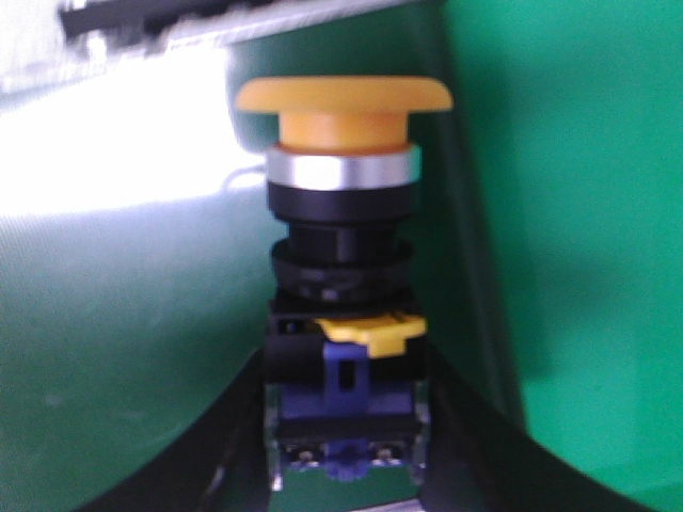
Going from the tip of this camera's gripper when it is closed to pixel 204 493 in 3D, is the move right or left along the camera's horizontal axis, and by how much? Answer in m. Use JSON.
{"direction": "left", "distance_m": 0.019}

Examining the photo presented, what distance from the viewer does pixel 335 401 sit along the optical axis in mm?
90

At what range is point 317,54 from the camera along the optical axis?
5.50 inches

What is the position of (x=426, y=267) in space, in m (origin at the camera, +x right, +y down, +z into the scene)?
(0.025, 0.007, 0.151)

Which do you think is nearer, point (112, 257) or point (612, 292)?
point (112, 257)

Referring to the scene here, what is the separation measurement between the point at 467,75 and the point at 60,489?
199mm

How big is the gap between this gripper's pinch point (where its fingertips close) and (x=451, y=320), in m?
0.050

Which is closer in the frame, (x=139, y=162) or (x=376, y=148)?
(x=376, y=148)

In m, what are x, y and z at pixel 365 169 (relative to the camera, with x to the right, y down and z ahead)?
(0.005, -0.013, 0.089)

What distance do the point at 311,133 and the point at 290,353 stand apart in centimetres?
3.8

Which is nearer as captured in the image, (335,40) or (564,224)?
(335,40)

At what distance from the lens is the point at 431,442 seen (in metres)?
0.076

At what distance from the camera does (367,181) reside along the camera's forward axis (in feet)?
0.292

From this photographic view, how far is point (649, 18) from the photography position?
7.96 inches

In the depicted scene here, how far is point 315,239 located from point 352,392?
0.027 metres

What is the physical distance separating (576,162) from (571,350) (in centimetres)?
8.1

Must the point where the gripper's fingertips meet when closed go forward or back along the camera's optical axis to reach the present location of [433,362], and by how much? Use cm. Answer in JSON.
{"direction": "back", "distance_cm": 1.9}

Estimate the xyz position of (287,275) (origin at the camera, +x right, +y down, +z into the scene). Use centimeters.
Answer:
(-0.9, 0.6, 9.4)

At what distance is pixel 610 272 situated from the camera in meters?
0.224

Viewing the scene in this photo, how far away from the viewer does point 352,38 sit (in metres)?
0.139

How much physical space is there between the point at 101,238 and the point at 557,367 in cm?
19.1

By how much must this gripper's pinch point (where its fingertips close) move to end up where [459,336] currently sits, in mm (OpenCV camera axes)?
(33, -5, 39)

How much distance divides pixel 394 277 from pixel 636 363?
0.190 metres

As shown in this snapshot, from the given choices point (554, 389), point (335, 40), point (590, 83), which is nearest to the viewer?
point (335, 40)

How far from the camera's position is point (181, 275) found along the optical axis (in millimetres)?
149

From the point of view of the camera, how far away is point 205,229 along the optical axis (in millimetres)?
147

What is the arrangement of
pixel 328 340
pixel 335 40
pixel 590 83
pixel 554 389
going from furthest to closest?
pixel 554 389 > pixel 590 83 > pixel 335 40 > pixel 328 340
